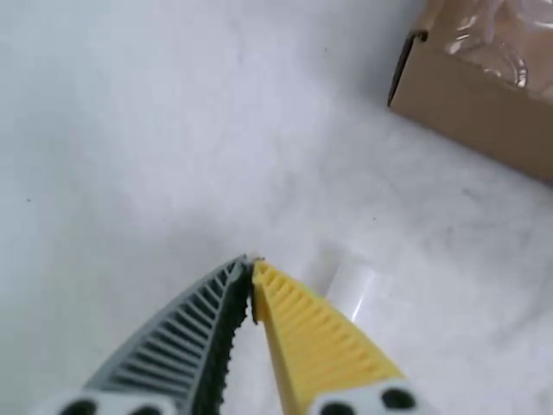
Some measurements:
**Question:** In terms of distance to the camera, which is greater: pixel <157, 292> or pixel <114, 72>? Reply in plain English.
**Answer:** Pixel <114, 72> is further.

**Question:** Camera-to-pixel <256, 209> range? Reply in plain English.
**Answer:** Somewhere near 179 mm.

**Question:** With pixel <371, 245> as zero, what's the depth of pixel <188, 94>? Reply in plain English.
**Answer:** by 32 mm

**Question:** camera to pixel <379, 218> distance pls
Reply in plain English.
**Answer:** I'd estimate 164 mm.

**Question:** Taking depth into account, what's the distance between pixel <157, 292> and pixel <256, 209>? Reply in plain English.
**Answer:** Approximately 58 mm.

**Question:** Compute the depth of pixel <49, 121> in camera coordinates. Reply in plain English.
**Answer:** Around 203 mm.

